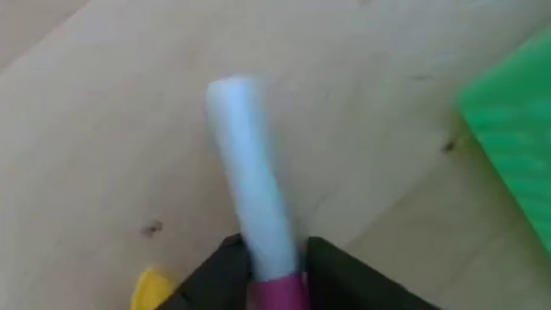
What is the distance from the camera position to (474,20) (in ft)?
0.368

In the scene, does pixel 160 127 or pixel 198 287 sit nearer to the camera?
pixel 198 287

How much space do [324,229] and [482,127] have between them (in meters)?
0.046

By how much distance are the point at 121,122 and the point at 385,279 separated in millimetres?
70

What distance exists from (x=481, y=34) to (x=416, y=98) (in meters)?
0.023

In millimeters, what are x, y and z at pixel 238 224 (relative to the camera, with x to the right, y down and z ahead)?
(-10, 18, 104)

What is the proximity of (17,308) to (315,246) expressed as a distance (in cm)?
7.8

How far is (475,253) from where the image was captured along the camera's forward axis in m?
0.113

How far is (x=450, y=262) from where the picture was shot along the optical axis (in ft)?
0.368

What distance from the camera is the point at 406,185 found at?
0.110 metres

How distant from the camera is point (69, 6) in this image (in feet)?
0.318

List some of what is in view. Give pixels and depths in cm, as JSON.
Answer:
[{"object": "yellow marker", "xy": [150, 289], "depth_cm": 9.7}, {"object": "pink-and-white marker", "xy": [257, 227], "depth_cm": 9.3}]

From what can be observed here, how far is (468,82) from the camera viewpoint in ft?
0.368

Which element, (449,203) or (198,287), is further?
(449,203)

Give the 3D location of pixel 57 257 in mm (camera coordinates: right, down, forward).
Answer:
(-55, 26, 97)

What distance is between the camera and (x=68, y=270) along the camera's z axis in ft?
0.318

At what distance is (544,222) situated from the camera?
105 mm

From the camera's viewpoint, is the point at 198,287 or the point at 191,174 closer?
the point at 198,287
